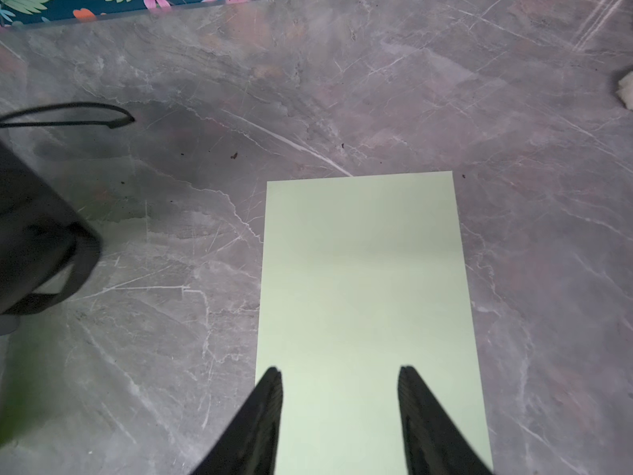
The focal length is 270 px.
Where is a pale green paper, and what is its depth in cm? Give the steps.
Location: (366, 294)
Endpoints: (258, 336), (471, 316)
Size in the image = sqrt((471 - 258)^2 + (336 - 316)^2) = 214 px
Actual size ≈ 20.8 cm
Distance from the camera = focal length * actual size / size in the image = 270 * 20.8 / 214 = 26.2 cm
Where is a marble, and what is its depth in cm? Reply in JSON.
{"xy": [324, 85], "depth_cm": 34.3}
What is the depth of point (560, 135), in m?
0.297
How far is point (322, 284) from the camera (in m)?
0.277
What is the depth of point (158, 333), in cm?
27.8
